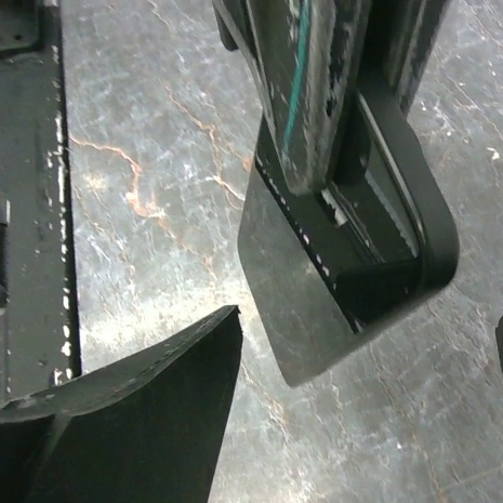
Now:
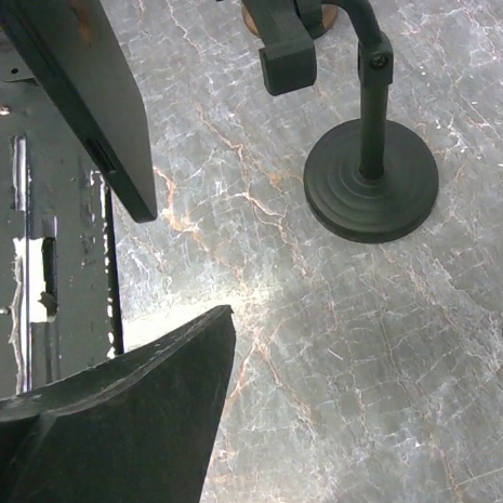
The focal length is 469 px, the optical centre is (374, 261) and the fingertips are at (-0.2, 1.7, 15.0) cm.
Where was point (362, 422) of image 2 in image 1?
[340, 422]
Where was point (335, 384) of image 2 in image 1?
[311, 381]
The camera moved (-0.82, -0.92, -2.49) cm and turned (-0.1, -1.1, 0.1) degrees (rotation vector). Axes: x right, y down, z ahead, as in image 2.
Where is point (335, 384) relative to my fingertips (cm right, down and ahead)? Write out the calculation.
In image 1: (311, 381)
Lens distortion: small
Without the rotation = (311, 381) rotated by (0.1, 1.1, -0.1) degrees = (320, 380)
Shift in x = 320 - 335 = -15 px
Pixels from centre = 320 - 374 = -54 px
Depth = (focal length * move right - pixels from centre * move ahead) / shift = (469 * (-0.82) - (-54) * (-2.49)) / (-15) = (-384.58 - 134.46) / (-15) = -519.04 / (-15) = 34.6 cm
Right of the camera = (x - centre x) * depth / focal length = (335 - 374) * 34.6 / 469 = -2.9 cm
Down from the camera = (y - centre y) * depth / focal length = (384 - 261) * 34.6 / 469 = 9.1 cm
From the fingertips = (right, down, depth) - fingertips = (-2.9, 9.1, 34.6) - (-0.2, 1.7, 15.0) = (-2.7, 7.4, 19.6) cm
Between the fingers? no
